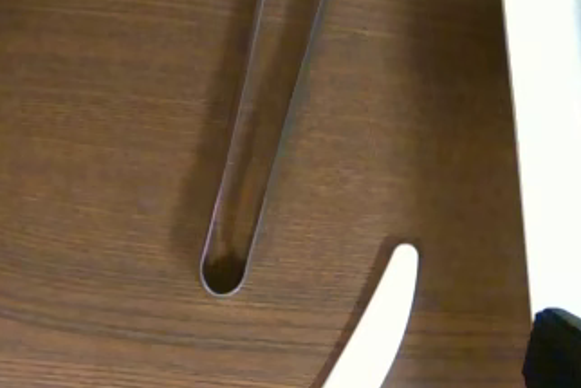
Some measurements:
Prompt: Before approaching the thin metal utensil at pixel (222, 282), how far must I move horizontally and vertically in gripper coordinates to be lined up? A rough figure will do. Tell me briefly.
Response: It's 1 cm left and 11 cm down.

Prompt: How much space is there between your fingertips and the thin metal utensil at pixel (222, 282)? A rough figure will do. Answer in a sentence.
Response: From the end effector fingertips to the thin metal utensil at pixel (222, 282) it is 19 cm.

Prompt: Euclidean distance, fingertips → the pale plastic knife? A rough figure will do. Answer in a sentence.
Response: The pale plastic knife is located 20 cm from the end effector's fingertips.

